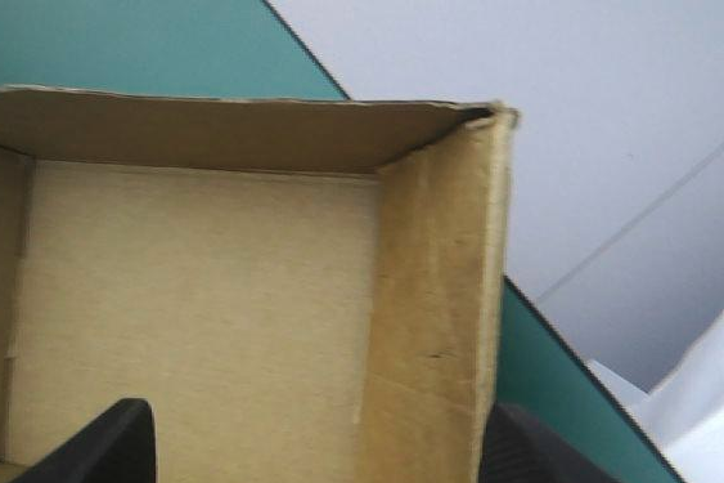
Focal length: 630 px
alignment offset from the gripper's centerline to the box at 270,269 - left: 0.9 inches, down: 1.6 inches
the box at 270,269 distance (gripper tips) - 8.6 inches
